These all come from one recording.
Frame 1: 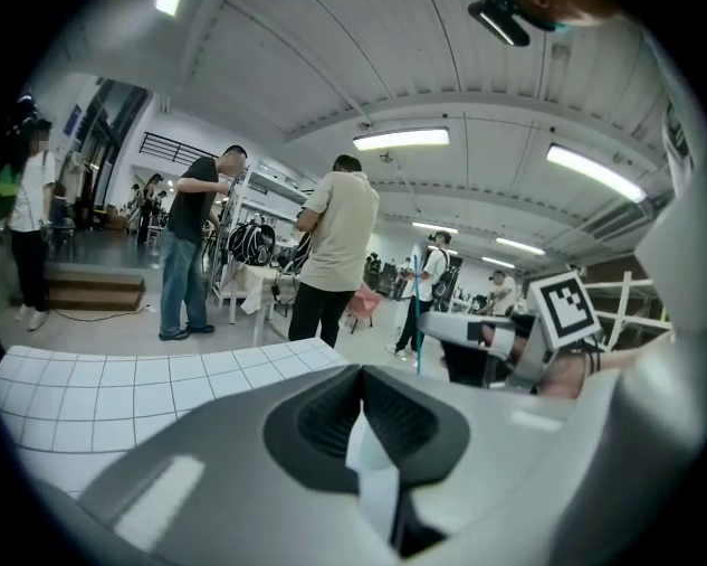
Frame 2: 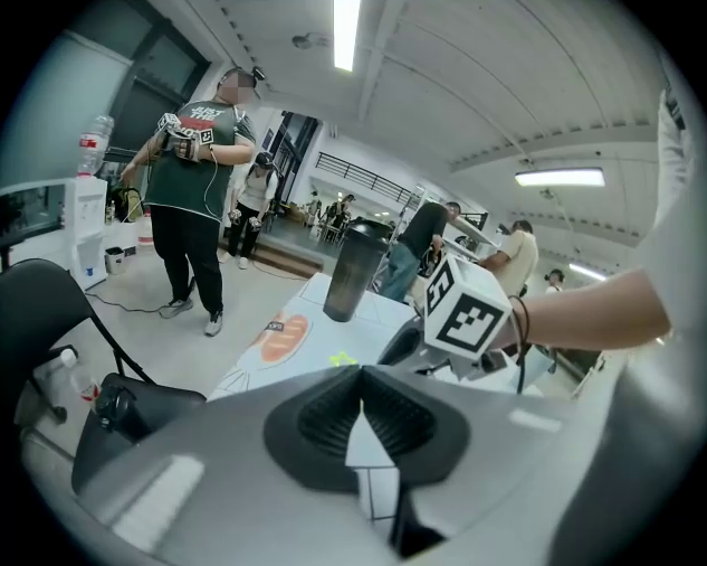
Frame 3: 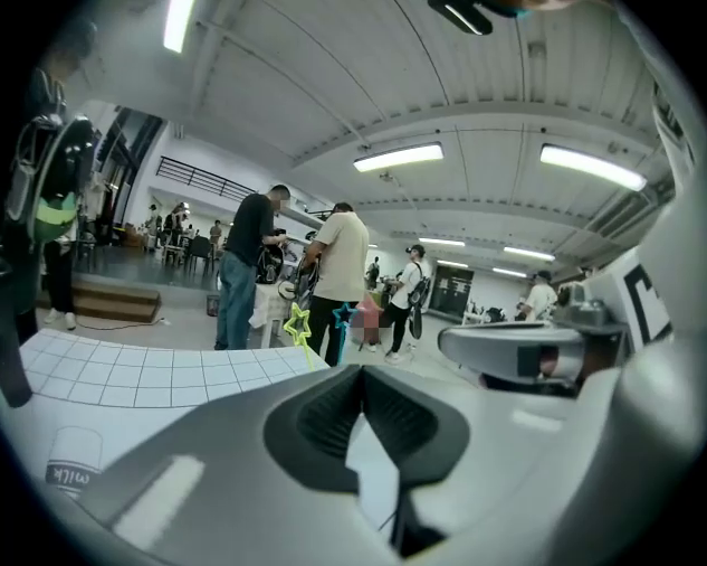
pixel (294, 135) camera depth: 1.98 metres
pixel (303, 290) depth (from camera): 1.37 metres
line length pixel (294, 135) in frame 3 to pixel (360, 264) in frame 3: 2.37 metres
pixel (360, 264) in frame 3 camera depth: 1.31 metres
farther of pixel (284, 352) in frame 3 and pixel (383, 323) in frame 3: Pixel (383, 323) in frame 3
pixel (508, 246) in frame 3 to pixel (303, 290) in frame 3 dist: 5.02 metres
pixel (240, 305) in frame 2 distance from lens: 1.43 metres
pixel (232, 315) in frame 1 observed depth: 1.64 metres
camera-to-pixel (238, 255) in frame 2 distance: 2.24 metres
